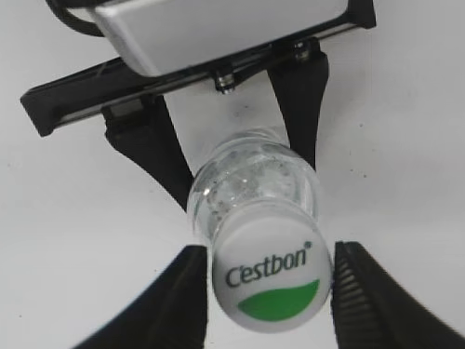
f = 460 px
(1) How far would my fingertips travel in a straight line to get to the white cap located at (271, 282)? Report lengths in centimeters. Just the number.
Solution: 0.5
